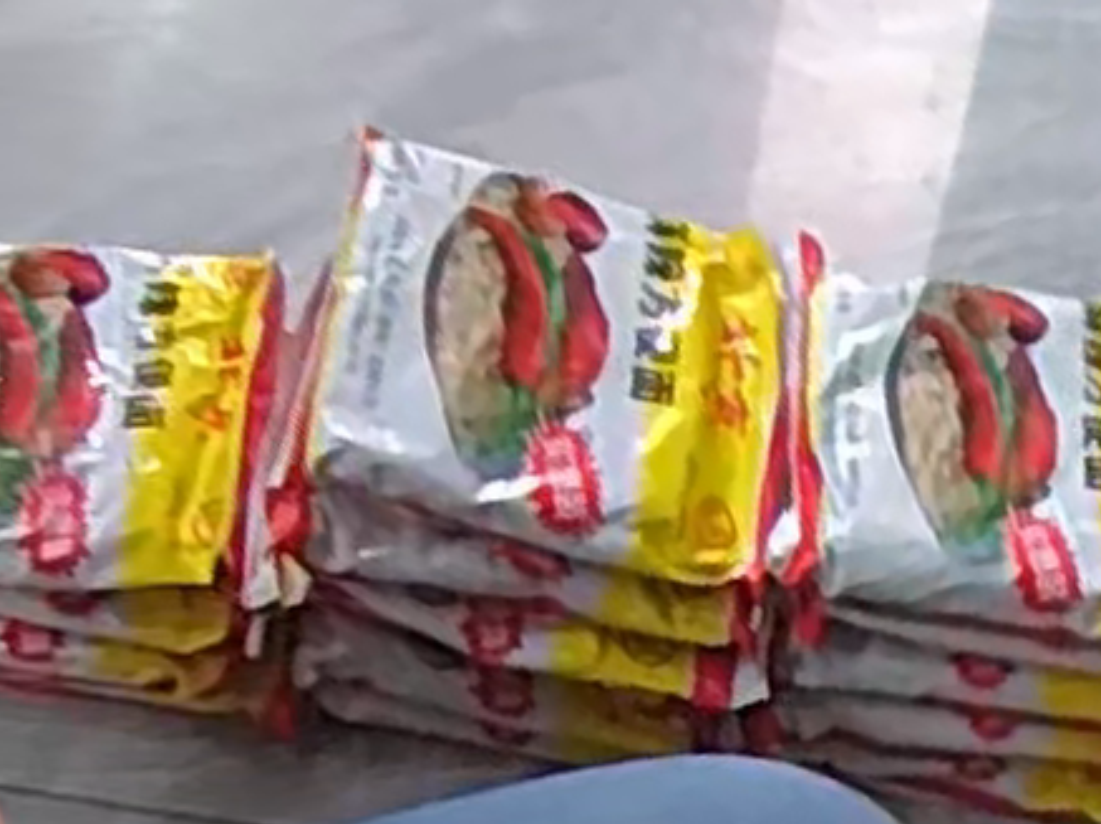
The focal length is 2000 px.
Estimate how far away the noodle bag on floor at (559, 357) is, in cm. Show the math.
Edges: (331, 312), (786, 432)
Physical size ≈ 14.5 cm
Apparent size = √((786 - 331)² + (432 - 312)²) = 471 px
Distance = focal length · physical size / apparent size = 2000 · 14.5 / 471 = 61.6 cm
